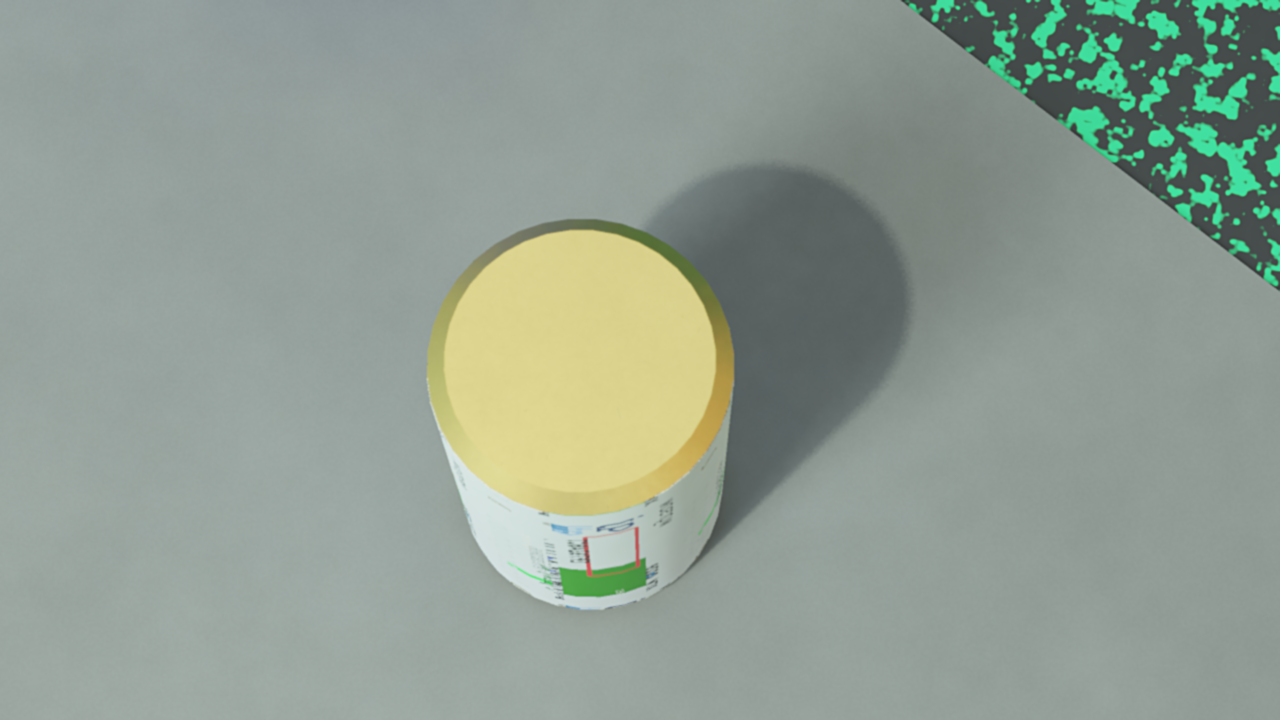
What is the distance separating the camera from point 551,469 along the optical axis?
0.57 metres

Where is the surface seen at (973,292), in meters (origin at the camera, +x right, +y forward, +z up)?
(0.087, 0.712, 0.018)

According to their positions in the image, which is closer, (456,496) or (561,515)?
(561,515)

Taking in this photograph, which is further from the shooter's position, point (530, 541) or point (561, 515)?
point (530, 541)

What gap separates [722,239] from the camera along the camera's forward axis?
28.21 inches

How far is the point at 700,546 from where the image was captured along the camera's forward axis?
681 mm

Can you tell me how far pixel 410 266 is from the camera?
0.71 metres

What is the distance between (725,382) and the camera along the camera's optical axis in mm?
583

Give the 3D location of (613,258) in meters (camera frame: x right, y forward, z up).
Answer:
(-0.006, 0.587, 0.022)

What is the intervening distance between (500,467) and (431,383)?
2.5cm

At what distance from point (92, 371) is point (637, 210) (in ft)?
0.49

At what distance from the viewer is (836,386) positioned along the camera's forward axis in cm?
70.6

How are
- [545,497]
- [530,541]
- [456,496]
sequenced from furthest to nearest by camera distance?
[456,496], [530,541], [545,497]

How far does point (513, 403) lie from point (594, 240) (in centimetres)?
4.0

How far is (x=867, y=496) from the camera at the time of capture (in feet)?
2.29

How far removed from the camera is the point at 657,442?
1.892ft

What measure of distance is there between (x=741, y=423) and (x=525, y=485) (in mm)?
138
